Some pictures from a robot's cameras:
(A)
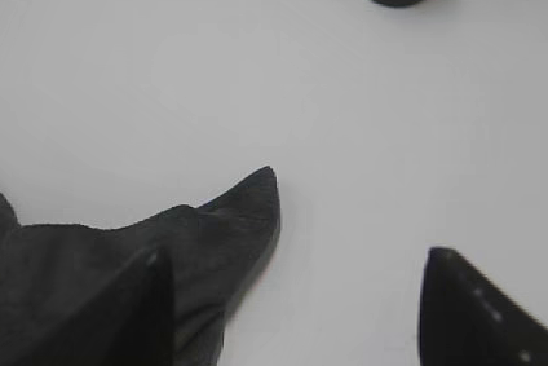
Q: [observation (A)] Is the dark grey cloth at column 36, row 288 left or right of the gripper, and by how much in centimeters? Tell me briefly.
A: Best guess: 11.8 centimeters to the left.
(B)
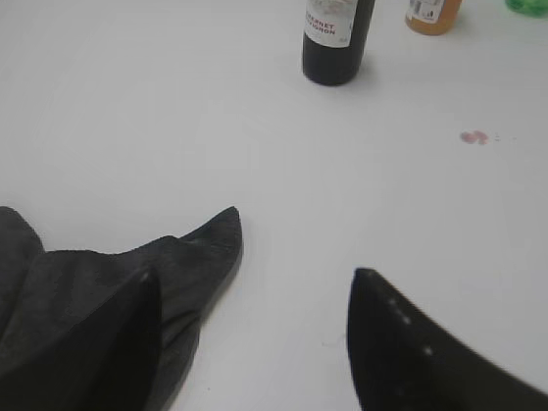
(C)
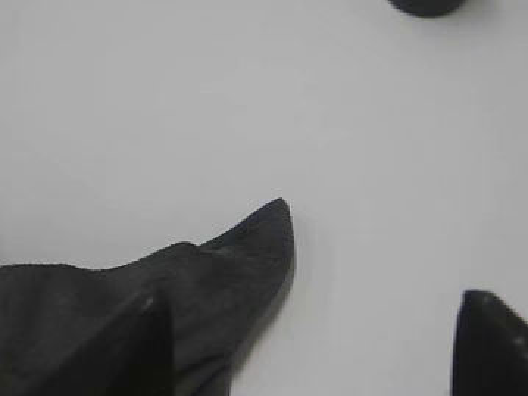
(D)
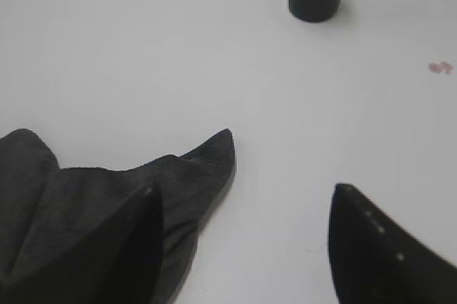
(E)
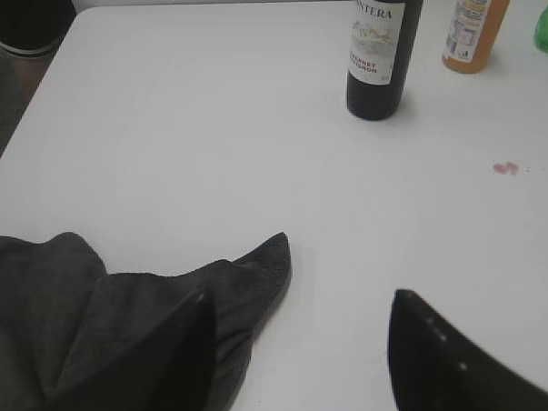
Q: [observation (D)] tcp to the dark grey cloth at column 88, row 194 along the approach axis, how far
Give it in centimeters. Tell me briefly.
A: 15.8 centimeters forward.
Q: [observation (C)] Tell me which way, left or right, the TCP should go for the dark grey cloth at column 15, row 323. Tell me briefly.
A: Confirmed: left.
